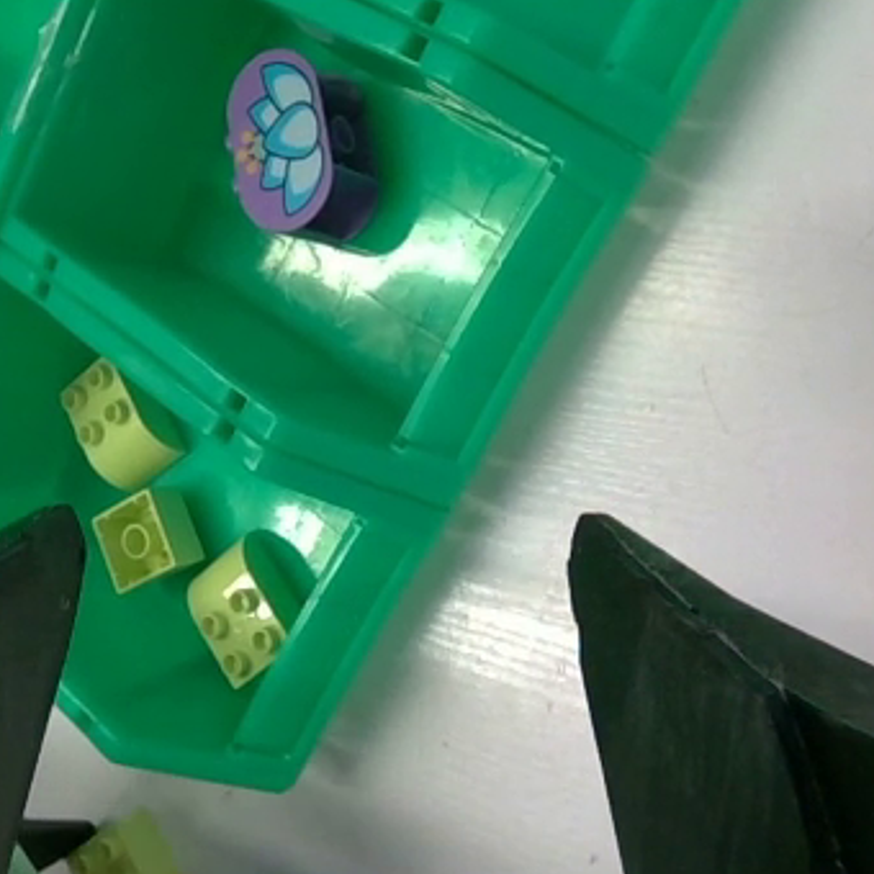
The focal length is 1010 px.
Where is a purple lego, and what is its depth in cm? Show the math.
Position in the image: (304, 181)
Edge pixels: (283, 50), (314, 235)
Span in the image = √((314 - 283)² + (235 - 50)²) = 188 px
Physical span ≈ 6.4 cm
Distance = focal length × physical span / span in the image = 1010 × 6.4 / 188 = 34.4 cm
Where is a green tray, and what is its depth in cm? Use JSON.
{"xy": [19, 214], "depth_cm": 34.3}
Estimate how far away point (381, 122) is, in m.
0.36
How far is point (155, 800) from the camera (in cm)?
41.9
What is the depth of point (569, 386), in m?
0.33
